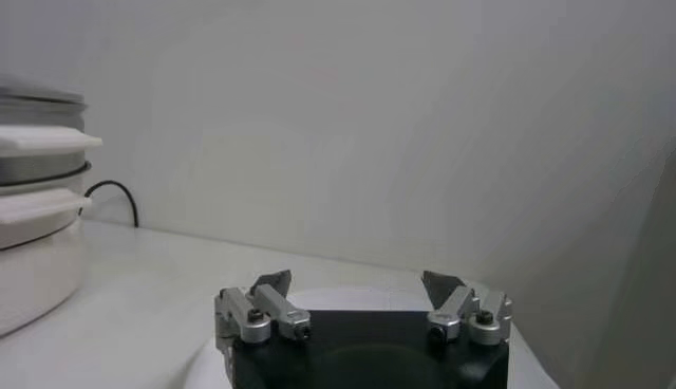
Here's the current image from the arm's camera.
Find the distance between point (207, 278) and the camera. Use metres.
Approximately 0.489 metres.
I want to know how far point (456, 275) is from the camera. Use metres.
Point (456, 275) sits about 0.605 metres away.
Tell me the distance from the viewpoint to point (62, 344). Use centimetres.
32.8 centimetres, roughly.
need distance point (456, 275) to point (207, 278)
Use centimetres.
Straight line: 40.9 centimetres.
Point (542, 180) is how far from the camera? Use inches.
That's 21.8 inches.
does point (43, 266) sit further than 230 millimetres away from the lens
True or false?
true
